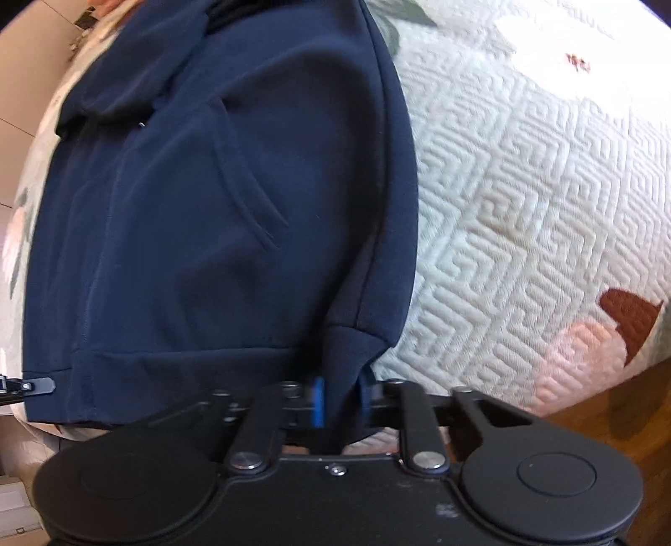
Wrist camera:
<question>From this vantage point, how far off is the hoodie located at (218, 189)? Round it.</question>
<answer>18 cm or so.</answer>
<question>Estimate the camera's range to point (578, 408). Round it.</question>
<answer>It's about 15 cm away.</answer>
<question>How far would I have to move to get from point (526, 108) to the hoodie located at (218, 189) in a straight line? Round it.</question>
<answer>Somewhere around 21 cm.</answer>
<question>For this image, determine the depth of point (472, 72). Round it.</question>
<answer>The depth is 17 cm.</answer>
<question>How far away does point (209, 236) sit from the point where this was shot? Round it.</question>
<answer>Its depth is about 17 cm.</answer>
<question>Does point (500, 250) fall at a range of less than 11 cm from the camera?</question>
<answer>No</answer>
